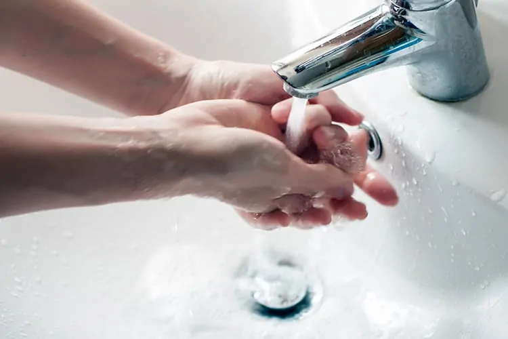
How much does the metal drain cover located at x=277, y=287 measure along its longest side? around 6.4 centimetres
